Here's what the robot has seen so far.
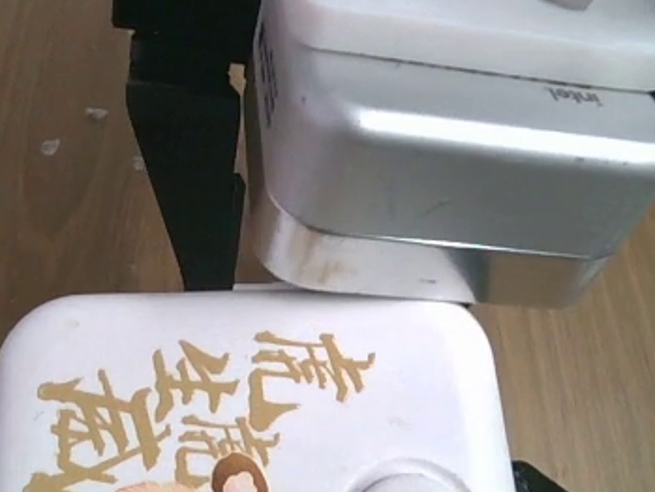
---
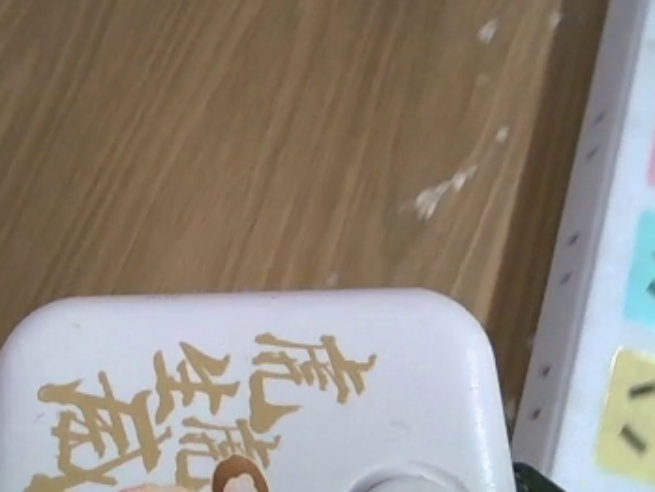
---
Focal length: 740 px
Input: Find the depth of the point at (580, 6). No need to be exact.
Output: 27 centimetres
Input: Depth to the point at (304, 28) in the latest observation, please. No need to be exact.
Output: 26 centimetres
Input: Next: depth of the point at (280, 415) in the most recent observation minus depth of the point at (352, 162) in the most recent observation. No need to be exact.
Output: -17 centimetres
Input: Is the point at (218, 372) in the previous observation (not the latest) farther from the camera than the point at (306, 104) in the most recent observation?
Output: no
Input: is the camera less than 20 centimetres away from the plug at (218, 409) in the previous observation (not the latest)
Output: yes
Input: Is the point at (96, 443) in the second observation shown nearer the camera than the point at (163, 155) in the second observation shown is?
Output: yes
